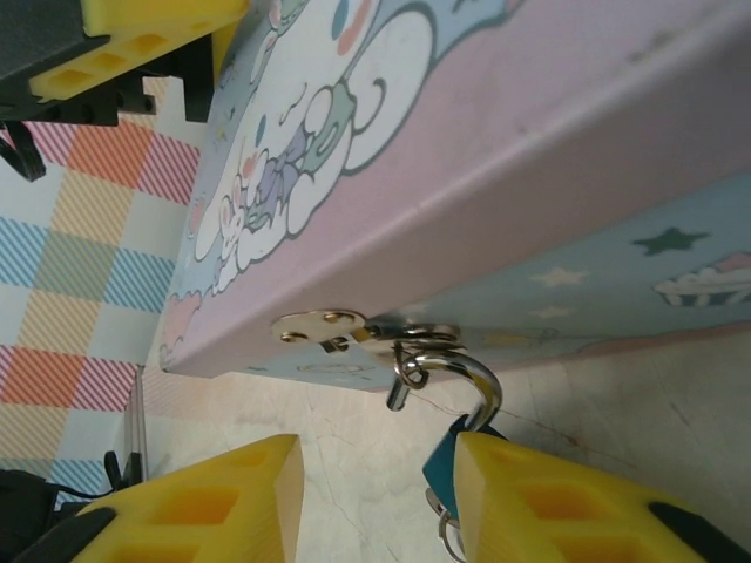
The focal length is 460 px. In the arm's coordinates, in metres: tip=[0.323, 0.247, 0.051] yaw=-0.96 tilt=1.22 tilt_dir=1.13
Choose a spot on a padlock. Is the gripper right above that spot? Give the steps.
Padlock: pixel (441, 463)
Spot straight below the gripper: (451, 464)
Gap right in the image ≈ -0.003 m
Gap up in the image ≈ 0.001 m
Image right, in the arm's axes = (cos(yaw), sin(yaw)) = (cos(-0.96), sin(-0.96)) = (0.574, -0.819)
Image up, in the arm's axes = (-sin(yaw), cos(yaw)) = (0.819, 0.574)
Move = gap right × image right + gap up × image up = -0.003 × (0.574, -0.819) + 0.001 × (0.819, 0.574) = (-0.001, 0.003) m
Target = tip + move = (0.323, 0.247) + (-0.001, 0.003) = (0.322, 0.250) m
Distance to move = √((-0.001)² + 0.003²) = 0.003 m
Lined up (within 0.02 m)? 0.003 < 0.02, so yes
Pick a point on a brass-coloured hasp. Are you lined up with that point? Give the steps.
Brass-coloured hasp: pixel (324, 329)
Spot straight below the gripper: (451, 464)
Gap right in the image ≈ 0.012 m (as if seen from straight overhead; perspective puts the point's pixel left of the landing spot)
Gap up in the image ≈ 0.019 m
Image right, in the arm's axes = (cos(yaw), sin(yaw)) = (cos(-0.96), sin(-0.96)) = (0.574, -0.819)
Image up, in the arm's axes = (-sin(yaw), cos(yaw)) = (0.819, 0.574)
Move = gap right × image right + gap up × image up = 0.012 × (0.574, -0.819) + 0.019 × (0.819, 0.574) = (0.022, 0.001) m
Target = tip + move = (0.323, 0.247) + (0.022, 0.001) = (0.345, 0.248) m
Distance to move = √(0.022² + 0.001²) = 0.022 m
Lined up (within 0.02 m)? 0.022 ≥ 0.02, so no
